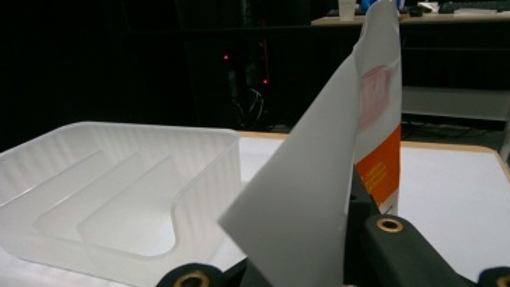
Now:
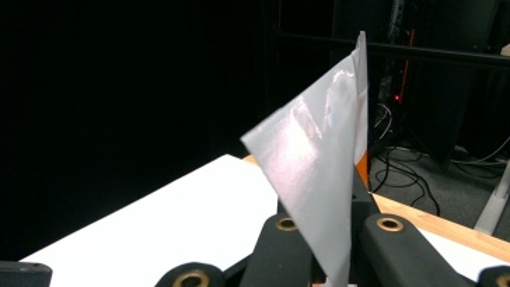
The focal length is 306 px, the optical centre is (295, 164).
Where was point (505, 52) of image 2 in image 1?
[316, 24]
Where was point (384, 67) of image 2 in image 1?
[246, 56]
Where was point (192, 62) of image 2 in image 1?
[34, 66]
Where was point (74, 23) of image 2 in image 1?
out of view
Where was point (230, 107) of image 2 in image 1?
[93, 109]
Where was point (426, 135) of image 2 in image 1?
[293, 108]
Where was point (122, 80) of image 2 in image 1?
out of view
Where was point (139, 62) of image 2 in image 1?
out of view
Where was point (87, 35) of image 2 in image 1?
out of view
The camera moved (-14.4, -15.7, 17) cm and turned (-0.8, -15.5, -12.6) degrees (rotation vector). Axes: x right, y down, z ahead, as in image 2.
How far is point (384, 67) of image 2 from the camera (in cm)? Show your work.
Same point in image 1: (246, 56)
Lens distortion: small
Without the rotation = (246, 56) rotated by (0.8, 15.5, 12.6) degrees = (354, 52)
Parallax in x = 354 - 384 = -30 px
Pixels from centre = 354 - 295 = 59 px
Depth = (focal length * move right - pixels from centre * move ahead) / parallax = (306 * (-14.4) - 59 * 17) / (-30) = (-4406.4 - 1003) / (-30) = -5409.4 / (-30) = 180.3 cm
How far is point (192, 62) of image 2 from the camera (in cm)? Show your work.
Same point in image 1: (34, 66)
Lens distortion: small
Without the rotation = (34, 66) rotated by (0.8, 15.5, 12.6) degrees = (173, 38)
Parallax in y = 38 - 62 = -24 px
Pixels from centre = 38 - 164 = -126 px
Depth = (focal length * move down - pixels from centre * move ahead) / parallax = (306 * (-15.7) - (-126) * 17) / (-24) = (-4804.2 - (-2142)) / (-24) = -2662.2 / (-24) = 110.9 cm
